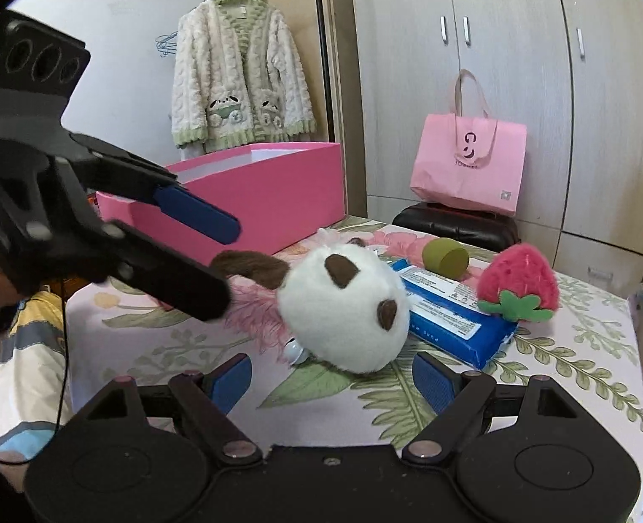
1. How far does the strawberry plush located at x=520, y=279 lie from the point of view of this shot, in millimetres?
176
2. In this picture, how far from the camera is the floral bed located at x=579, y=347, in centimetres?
17.6
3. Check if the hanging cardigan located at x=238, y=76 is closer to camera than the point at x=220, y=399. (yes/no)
no
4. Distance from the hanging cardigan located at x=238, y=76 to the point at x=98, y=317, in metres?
1.001
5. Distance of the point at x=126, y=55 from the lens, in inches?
41.9
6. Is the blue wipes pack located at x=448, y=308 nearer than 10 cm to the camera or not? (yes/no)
no
